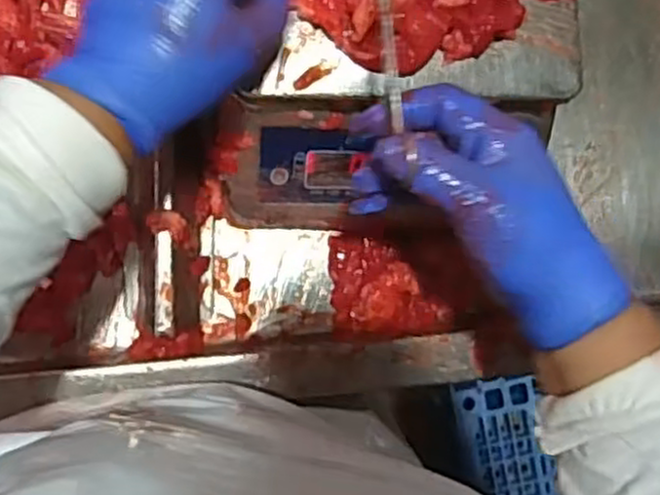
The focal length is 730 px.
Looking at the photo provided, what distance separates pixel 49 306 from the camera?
0.52 m

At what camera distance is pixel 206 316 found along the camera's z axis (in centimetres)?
54.8

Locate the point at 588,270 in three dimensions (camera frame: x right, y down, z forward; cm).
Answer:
(12.6, 0.9, 36.7)

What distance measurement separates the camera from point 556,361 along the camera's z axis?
1.254 feet

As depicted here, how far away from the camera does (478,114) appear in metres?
0.38

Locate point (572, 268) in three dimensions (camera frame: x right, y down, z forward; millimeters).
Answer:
(118, 8, 365)

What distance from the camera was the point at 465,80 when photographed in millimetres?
458

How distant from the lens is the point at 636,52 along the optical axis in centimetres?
60.4

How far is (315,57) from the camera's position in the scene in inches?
17.40

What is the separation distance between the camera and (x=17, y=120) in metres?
0.31

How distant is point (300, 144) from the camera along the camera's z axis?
48.6 centimetres

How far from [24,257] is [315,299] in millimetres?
278

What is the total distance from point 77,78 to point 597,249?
0.27 m

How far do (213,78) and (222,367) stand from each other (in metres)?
0.22

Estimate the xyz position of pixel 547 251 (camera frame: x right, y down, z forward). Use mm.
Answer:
(104, 0, 358)
